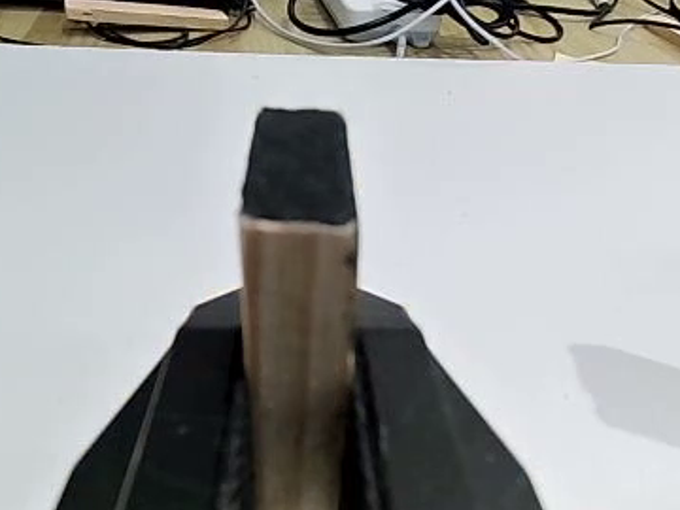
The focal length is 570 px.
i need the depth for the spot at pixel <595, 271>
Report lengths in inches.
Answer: The z-distance from the camera to the spot at pixel <595, 271> is 11.9 in.
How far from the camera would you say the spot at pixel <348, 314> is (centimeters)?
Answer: Along the camera's viewing axis, the spot at pixel <348, 314> is 6.4 cm out.
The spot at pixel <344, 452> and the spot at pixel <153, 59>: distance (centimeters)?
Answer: The real-world distance between the spot at pixel <344, 452> and the spot at pixel <153, 59> is approximately 43.2 cm.
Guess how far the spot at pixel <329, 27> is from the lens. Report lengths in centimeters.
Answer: Relative to the camera, the spot at pixel <329, 27> sits at a depth of 53.9 cm.
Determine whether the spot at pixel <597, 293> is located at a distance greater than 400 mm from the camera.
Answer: Nope
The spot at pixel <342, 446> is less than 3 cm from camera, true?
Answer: Nope
